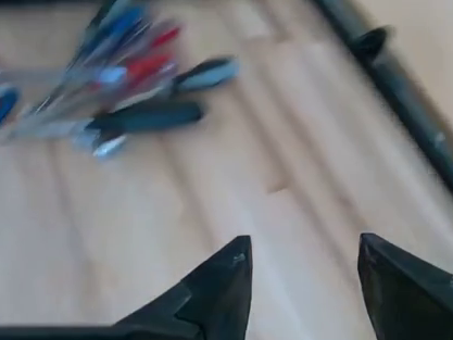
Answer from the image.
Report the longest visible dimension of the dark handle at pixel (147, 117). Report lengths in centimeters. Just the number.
10.9
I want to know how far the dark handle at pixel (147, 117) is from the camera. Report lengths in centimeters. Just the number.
35.8
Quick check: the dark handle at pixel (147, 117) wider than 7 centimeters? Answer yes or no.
No.
